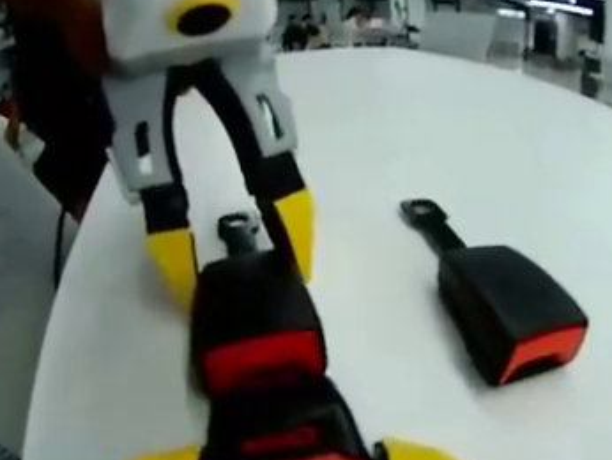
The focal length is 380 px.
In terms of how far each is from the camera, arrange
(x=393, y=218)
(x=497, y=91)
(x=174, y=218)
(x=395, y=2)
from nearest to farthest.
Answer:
(x=174, y=218) < (x=393, y=218) < (x=497, y=91) < (x=395, y=2)

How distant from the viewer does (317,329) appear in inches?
5.21

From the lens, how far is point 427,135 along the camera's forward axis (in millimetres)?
409

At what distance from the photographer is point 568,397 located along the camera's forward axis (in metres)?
0.122

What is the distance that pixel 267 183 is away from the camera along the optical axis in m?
0.186

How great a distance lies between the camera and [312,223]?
0.639 ft

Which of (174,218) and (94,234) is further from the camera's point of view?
(94,234)

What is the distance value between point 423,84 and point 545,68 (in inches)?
204.67

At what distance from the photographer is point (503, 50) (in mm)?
4553

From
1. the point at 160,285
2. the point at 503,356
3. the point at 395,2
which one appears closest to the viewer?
the point at 503,356

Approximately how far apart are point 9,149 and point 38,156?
1.253 m

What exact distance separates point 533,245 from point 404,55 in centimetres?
119.3

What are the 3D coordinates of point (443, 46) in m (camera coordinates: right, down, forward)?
(0.585, -0.796, 1.389)

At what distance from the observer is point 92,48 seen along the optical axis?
156 millimetres

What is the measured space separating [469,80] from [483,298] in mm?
814

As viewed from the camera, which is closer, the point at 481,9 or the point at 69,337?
the point at 69,337

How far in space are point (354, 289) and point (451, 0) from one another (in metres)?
6.248

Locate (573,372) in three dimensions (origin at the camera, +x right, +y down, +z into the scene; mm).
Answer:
(127, 60, 133)

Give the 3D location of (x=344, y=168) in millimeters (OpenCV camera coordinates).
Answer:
(34, -54, 326)

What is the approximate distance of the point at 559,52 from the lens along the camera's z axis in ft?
13.072

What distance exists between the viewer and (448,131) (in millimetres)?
422

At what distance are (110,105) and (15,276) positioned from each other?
137mm

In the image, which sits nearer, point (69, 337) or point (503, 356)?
point (503, 356)
